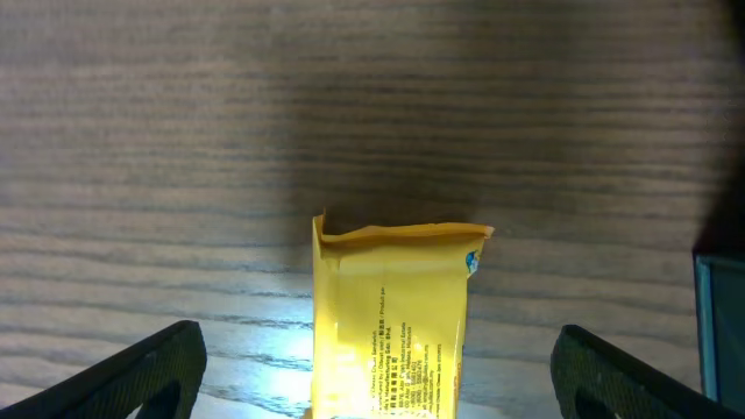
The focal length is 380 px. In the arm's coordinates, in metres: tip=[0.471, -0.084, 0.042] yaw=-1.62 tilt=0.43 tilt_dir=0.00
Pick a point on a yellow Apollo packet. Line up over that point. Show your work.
Yellow Apollo packet: pixel (391, 271)
Spot straight below the gripper: (373, 314)
Offset right in the image ≈ 0.005 m
Offset up in the image ≈ 0.013 m
Image right, in the arm's axes = (cos(yaw), sin(yaw)) = (cos(-1.62), sin(-1.62)) = (-0.049, -0.999)
Image up, in the arm's axes = (-sin(yaw), cos(yaw)) = (0.999, -0.049)
Move = offset right × image right + offset up × image up = 0.005 × (-0.049, -0.999) + 0.013 × (0.999, -0.049) = (0.013, -0.006) m
Target = tip + move = (0.471, -0.084) + (0.013, -0.006) = (0.484, -0.090) m
Length of the move = √(0.013² + (-0.006)²) = 0.014 m
Lined up before moving (within 0.02 m)? 0.014 < 0.02, so yes
